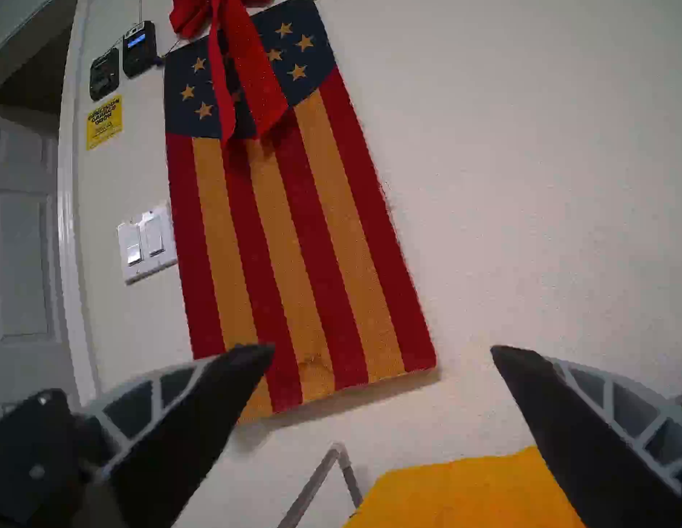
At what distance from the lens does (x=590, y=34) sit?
1.601 feet

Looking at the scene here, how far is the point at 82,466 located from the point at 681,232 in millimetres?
643

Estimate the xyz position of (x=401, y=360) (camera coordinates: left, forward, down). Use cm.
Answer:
(-7.8, 46.3, 12.9)

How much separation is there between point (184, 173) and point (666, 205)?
0.764m

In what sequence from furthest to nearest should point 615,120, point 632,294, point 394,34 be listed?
point 394,34
point 615,120
point 632,294

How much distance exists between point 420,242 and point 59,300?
1.367m

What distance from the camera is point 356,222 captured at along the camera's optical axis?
520mm

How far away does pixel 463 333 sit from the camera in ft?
1.518

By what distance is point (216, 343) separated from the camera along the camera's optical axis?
0.523 meters

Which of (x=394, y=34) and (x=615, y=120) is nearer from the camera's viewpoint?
(x=615, y=120)

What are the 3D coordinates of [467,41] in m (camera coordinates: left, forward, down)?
(-0.206, 0.539, -0.376)

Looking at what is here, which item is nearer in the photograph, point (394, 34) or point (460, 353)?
point (460, 353)

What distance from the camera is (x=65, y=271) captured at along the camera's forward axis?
2.091 feet

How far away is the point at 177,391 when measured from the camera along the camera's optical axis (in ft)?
0.266

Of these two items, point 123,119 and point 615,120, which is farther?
point 123,119

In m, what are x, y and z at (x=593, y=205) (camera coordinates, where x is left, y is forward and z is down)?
(-0.357, 0.447, -0.084)

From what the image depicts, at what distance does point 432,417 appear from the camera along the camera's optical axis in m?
0.453

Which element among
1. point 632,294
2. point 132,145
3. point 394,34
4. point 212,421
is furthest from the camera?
point 132,145

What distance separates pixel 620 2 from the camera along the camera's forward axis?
0.483 m

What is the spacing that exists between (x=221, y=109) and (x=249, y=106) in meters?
0.046

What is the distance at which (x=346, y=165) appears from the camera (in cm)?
54.0

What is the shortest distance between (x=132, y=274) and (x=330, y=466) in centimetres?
45.8

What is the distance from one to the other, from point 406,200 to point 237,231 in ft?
0.880
